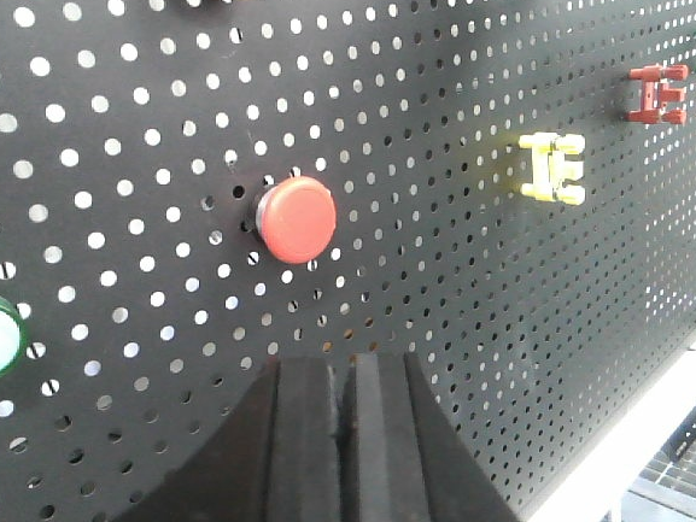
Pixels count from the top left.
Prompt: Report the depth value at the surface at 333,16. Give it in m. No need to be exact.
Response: I'd say 0.29m.

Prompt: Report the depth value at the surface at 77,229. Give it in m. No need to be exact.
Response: I'd say 0.23m.

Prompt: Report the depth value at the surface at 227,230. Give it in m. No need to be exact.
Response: I'd say 0.27m.

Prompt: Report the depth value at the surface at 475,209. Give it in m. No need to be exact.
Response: I'd say 0.39m.

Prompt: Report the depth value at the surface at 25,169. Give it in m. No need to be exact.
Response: I'd say 0.21m.

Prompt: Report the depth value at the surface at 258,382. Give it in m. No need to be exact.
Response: I'd say 0.10m.

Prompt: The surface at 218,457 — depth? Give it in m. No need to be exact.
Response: Estimated at 0.08m.

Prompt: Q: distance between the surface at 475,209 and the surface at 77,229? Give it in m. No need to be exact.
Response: About 0.25m, straight-line.

